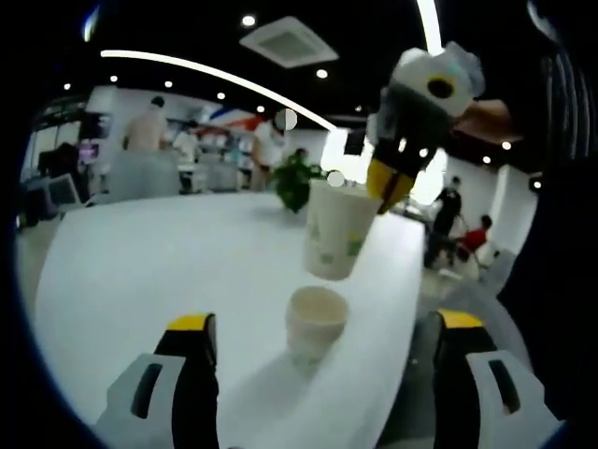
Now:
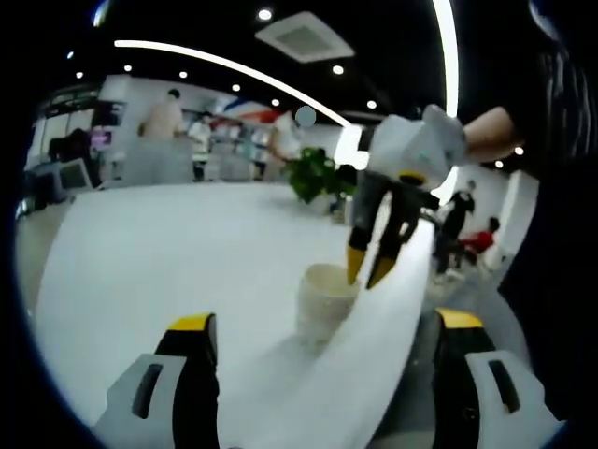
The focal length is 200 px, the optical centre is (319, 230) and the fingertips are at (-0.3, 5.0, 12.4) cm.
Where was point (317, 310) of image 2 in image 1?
[309, 330]
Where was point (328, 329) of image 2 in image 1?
[321, 348]
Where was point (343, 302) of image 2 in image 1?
[333, 322]
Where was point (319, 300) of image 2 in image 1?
[310, 322]
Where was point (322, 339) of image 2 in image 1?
[316, 357]
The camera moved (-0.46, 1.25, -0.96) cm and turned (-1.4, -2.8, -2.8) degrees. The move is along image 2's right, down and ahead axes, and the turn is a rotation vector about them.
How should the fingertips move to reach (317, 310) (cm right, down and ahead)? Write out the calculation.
Match in image 1: (309, 330)
Lens distortion: too large to triangulate
Depth: about 20.7 cm
Right of the camera: about -0.3 cm
Down from the camera: about 8.8 cm
Offset = (right, down, depth) - fingertips = (-0.3, 8.8, 20.7) - (-0.3, 5.0, 12.4) = (0.0, 3.8, 8.3) cm
Between the fingers? no
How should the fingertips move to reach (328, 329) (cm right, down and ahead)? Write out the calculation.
Match in image 1: (321, 348)
Lens distortion: too large to triangulate
Depth: about 22.1 cm
Right of the camera: about 1.1 cm
Down from the camera: about 12.1 cm
Offset = (right, down, depth) - fingertips = (1.1, 12.1, 22.1) - (-0.3, 5.0, 12.4) = (1.4, 7.1, 9.7) cm
Between the fingers? no
